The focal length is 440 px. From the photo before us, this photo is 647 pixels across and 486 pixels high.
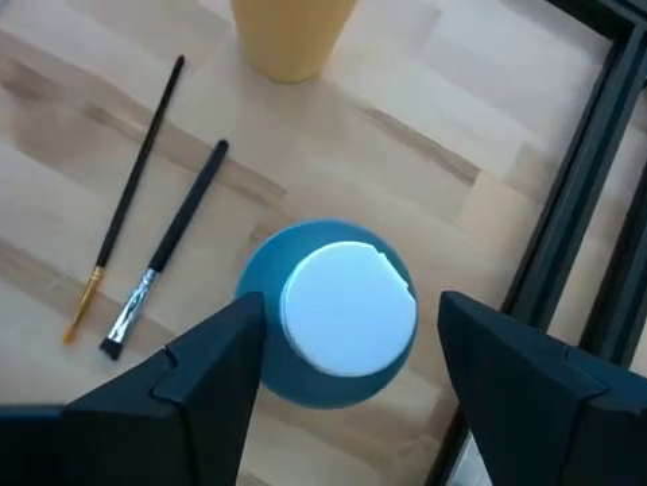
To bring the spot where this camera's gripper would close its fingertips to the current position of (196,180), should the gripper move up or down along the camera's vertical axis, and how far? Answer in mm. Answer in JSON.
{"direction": "up", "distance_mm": 53}

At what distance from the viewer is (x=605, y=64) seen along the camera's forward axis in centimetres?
30.2

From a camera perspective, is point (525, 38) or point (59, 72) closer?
point (59, 72)

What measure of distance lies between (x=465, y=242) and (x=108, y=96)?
0.23 metres

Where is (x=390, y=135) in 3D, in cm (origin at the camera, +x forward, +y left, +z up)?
(27.1, -4.1, 6.6)

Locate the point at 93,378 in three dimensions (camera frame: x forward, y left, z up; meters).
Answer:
(0.224, 0.119, -0.070)

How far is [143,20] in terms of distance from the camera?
25.9cm

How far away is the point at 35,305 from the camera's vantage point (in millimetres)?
226

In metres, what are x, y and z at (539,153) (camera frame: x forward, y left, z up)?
(0.285, -0.141, 0.058)

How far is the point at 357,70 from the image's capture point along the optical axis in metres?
0.28

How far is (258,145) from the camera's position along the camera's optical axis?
0.845 ft

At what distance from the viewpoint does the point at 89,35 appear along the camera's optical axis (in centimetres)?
25.3

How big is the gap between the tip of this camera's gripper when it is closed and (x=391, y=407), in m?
0.16

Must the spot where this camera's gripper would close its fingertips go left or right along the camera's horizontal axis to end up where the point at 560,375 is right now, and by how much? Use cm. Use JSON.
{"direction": "right", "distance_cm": 2.5}

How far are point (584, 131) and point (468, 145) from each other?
0.08 m

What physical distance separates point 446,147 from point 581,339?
5.67 inches

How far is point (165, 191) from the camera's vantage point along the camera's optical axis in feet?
0.80

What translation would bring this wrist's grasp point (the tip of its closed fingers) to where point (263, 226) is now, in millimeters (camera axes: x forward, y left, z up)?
(141, 44, 28)

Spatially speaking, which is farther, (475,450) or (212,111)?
(212,111)

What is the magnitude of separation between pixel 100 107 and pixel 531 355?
0.843ft

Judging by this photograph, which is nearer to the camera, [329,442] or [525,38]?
[329,442]

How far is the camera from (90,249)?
0.23 m

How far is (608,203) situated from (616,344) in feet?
0.31

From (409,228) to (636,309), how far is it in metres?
0.14

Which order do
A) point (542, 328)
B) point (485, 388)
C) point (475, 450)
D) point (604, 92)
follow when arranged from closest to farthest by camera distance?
1. point (485, 388)
2. point (475, 450)
3. point (542, 328)
4. point (604, 92)

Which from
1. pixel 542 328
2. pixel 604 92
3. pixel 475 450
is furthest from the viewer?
pixel 604 92

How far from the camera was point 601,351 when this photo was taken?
0.25m
